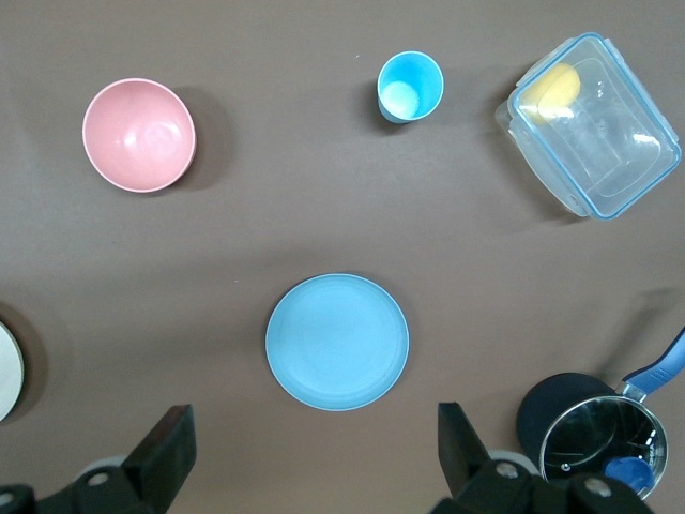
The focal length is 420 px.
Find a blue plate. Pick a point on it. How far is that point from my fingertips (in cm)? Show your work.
Where the fingertips would meet: at (317, 409), depth ≈ 16.4 cm
Blue plate: at (336, 331), depth ≈ 59.6 cm
Ahead = object depth − fingertip depth = 59.6 − 16.4 = 43.2 cm
Right of the fingertips ≈ -0.2 cm
Down from the fingertips ≈ 4.5 cm
Straight-line distance = √(ahead² + right² + down²) = √(43.2² + (-0.2)² + 4.5²) = 43.4 cm
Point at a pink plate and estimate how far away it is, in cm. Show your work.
Position in the image: (139, 131)
Opposite edges: (100, 173), (177, 97)
Size in pixels = √((177 − 100)² + (173 − 97)²) = 108 px
Physical size ≈ 13.6 cm
Depth = focal length × physical size / size in pixels = 420 × 13.6 / 108 = 52.9 cm
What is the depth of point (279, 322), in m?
0.59
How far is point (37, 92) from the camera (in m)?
0.54
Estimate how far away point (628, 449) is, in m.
0.57
